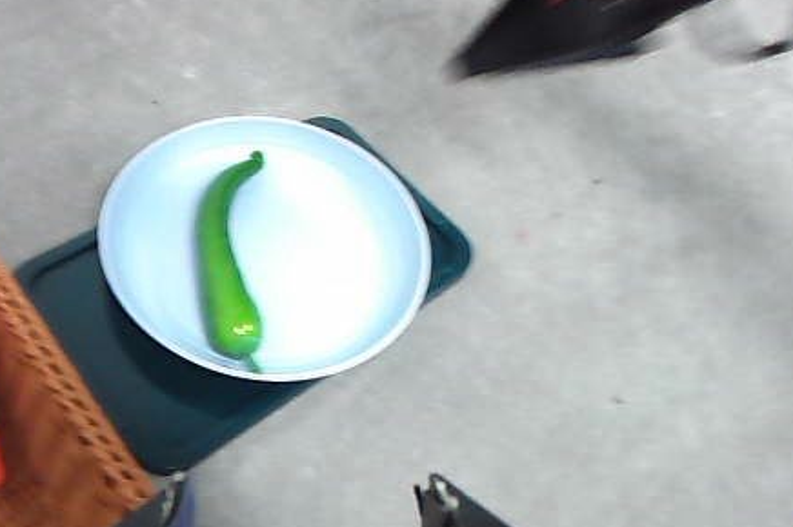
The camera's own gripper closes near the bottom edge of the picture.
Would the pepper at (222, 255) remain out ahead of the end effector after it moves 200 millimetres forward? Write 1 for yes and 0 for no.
1
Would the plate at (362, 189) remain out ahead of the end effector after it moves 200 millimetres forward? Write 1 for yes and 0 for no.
1
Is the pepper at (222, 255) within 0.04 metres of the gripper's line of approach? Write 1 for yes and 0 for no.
0
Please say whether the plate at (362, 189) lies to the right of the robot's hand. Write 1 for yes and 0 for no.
1
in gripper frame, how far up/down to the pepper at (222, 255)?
down 55 millimetres
